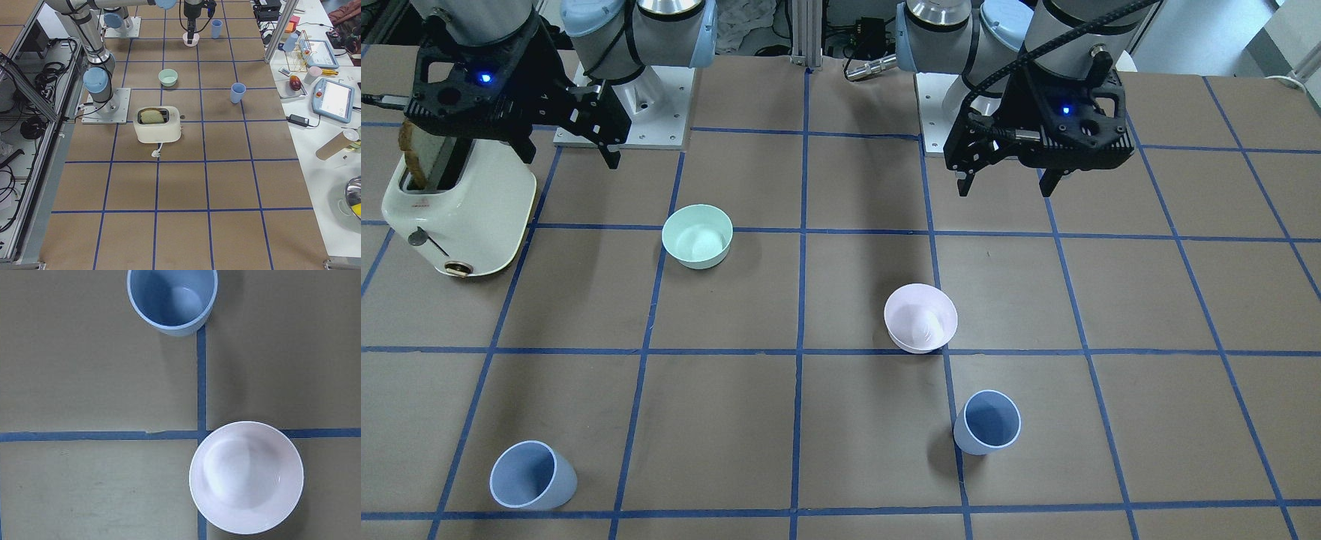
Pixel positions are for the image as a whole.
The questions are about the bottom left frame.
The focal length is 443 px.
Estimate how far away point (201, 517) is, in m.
0.507
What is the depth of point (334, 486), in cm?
49.9
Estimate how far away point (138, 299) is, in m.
0.415
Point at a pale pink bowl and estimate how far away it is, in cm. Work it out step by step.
Location: (246, 477)
Edges: (189, 478), (304, 478)
Span in the image = 304 - 189 = 115 px
Physical span ≈ 12.0 cm
Depth = focal length · physical span / span in the image = 443 · 12.0 / 115 = 46.2 cm
